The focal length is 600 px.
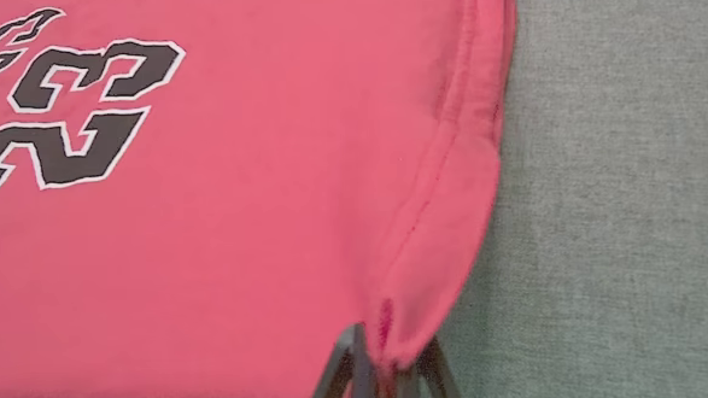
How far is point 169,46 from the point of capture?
28.3 centimetres

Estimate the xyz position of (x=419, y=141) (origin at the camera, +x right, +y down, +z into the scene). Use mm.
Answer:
(22, -18, 201)

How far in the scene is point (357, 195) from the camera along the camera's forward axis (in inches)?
7.77

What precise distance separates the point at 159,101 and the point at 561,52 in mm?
163

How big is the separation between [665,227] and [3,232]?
0.23 m

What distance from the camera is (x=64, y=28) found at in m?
0.31

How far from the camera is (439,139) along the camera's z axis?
0.655 ft

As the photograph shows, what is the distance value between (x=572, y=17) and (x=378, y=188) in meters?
0.12

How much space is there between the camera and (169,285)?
19.5 cm

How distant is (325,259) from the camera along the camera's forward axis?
187mm

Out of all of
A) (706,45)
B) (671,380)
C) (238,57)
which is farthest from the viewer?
(238,57)

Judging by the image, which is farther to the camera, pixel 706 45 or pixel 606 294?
pixel 706 45

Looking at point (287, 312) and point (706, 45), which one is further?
point (706, 45)

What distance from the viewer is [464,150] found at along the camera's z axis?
19.4 cm

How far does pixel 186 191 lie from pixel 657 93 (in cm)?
17.5

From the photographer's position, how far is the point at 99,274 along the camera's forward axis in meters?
0.20

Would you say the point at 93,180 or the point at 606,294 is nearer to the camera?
the point at 606,294

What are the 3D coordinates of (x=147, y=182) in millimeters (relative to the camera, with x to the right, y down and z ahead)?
(-77, -5, 229)

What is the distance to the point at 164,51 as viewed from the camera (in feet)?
0.92

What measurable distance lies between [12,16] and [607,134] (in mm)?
302

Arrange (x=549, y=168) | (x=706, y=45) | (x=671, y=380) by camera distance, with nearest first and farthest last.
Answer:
1. (x=671, y=380)
2. (x=549, y=168)
3. (x=706, y=45)

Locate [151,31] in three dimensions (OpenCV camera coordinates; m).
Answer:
(-0.094, -0.076, 0.295)

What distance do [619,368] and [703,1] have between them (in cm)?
16.8
